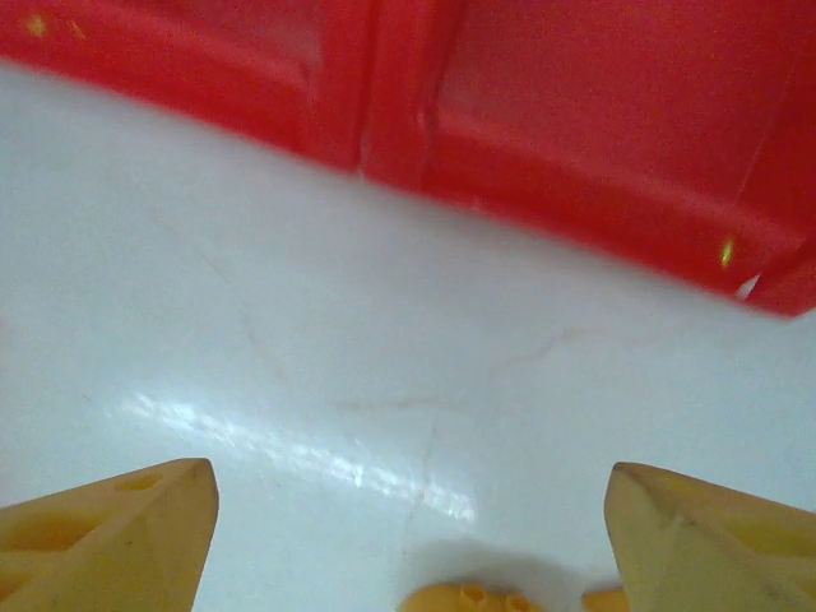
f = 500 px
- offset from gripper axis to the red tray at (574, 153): right by 37 mm and up by 52 mm
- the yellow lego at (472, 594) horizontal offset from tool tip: right by 22 mm
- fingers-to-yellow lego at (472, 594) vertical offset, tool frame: down by 99 mm
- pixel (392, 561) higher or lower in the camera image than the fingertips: lower
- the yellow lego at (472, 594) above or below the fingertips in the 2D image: below
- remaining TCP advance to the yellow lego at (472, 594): 43 mm
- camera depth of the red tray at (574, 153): 114 mm
